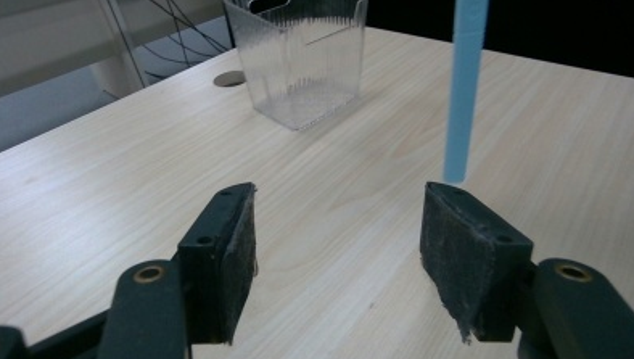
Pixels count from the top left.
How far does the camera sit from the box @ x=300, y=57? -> 12.2 inches
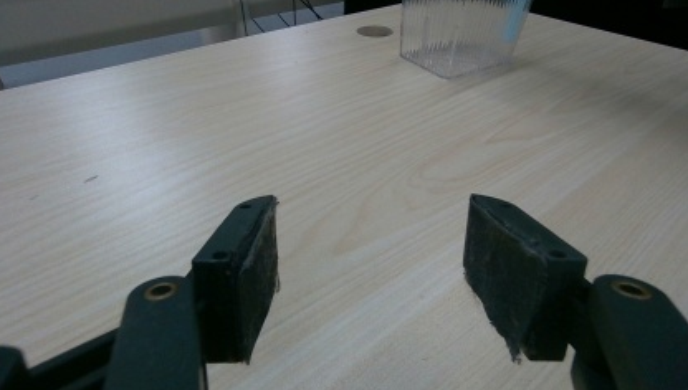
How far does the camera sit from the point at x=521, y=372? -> 5.9 inches
